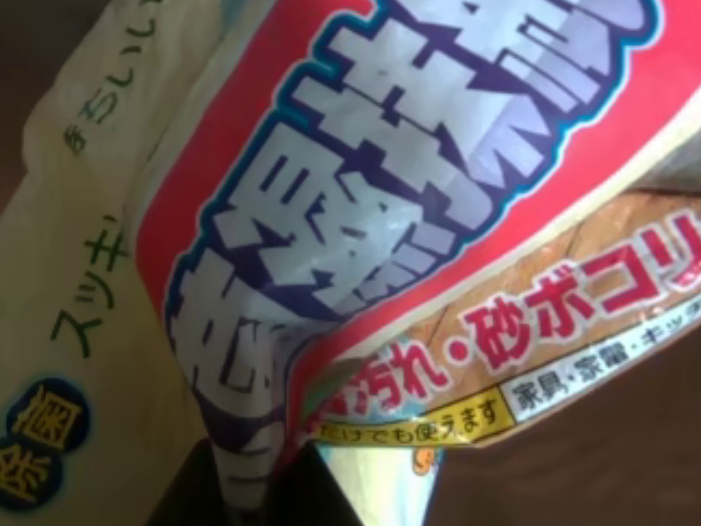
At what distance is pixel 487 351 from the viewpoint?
10.0 cm

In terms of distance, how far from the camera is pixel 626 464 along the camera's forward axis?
0.728 metres

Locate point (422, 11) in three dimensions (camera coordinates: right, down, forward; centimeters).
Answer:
(0.7, -2.7, 7.7)

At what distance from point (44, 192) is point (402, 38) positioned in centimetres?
5.9

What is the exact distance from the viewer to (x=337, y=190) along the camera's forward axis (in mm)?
79

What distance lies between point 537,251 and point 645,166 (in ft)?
0.051

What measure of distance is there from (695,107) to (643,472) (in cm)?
74.3

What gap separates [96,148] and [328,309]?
0.043 m

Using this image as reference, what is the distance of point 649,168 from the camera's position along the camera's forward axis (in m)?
0.092

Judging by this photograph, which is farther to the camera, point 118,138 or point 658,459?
point 658,459

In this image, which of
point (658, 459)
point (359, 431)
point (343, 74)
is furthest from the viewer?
point (658, 459)

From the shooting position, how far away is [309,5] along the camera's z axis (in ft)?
0.252

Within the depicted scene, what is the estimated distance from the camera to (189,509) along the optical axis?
0.074 m

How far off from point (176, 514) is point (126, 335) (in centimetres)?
3.5

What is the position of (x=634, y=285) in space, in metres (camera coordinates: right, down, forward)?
(0.037, 0.003, 0.101)

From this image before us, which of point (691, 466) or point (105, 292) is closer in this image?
point (105, 292)

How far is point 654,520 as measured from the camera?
740mm

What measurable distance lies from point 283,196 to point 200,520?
0.036m

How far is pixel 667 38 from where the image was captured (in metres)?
0.080

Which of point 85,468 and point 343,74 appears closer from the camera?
point 343,74

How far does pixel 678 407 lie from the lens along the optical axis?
2.705 ft

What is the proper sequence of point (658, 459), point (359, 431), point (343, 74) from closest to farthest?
point (343, 74) → point (359, 431) → point (658, 459)

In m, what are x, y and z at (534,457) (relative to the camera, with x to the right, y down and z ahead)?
(0.152, 0.163, 0.633)
